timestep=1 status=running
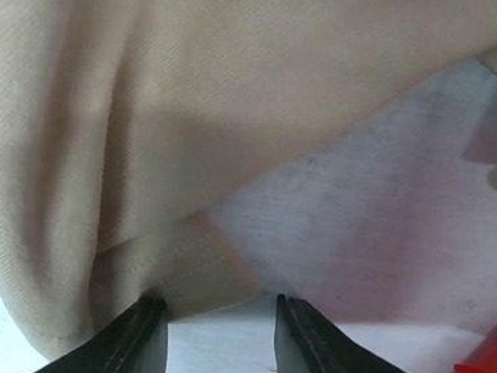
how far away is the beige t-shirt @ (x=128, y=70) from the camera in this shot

10.0 cm.

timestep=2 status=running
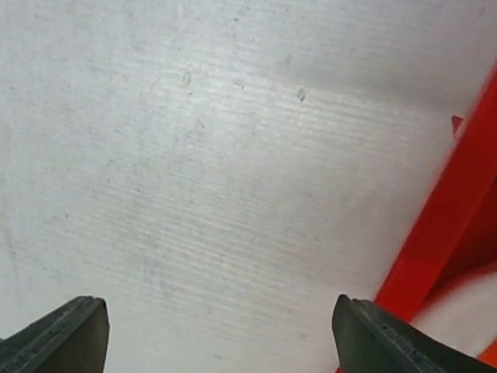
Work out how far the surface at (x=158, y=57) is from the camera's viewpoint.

About 25.1 cm from the camera.

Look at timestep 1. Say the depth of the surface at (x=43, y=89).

The surface at (x=43, y=89) sits about 8.9 cm away.

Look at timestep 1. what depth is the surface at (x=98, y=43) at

Roughly 9.2 cm.

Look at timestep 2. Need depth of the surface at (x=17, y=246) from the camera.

The camera is 32.4 cm from the surface at (x=17, y=246).

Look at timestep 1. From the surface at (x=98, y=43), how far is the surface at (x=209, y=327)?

Straight line: 8.8 cm.

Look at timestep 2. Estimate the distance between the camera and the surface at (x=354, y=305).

Maybe 13.5 cm.

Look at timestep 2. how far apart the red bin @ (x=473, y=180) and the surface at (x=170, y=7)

That's roughly 15.0 cm.

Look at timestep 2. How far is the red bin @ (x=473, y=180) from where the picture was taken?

It's 15.7 cm away.

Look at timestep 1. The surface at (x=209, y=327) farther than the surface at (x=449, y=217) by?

The surface at (x=209, y=327) is farther by 2.0 cm.

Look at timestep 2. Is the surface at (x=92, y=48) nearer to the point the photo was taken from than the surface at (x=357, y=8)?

no

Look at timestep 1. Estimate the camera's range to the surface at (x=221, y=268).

Somewhere near 13.4 cm.

